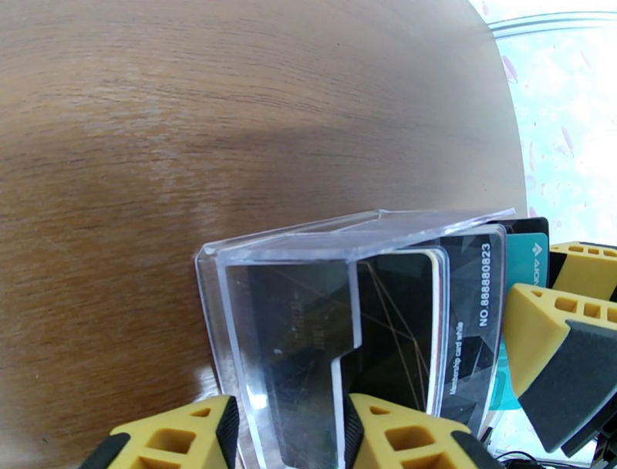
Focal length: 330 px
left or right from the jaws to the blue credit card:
right
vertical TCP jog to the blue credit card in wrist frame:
3.7 centimeters up
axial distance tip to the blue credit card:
2.9 centimeters
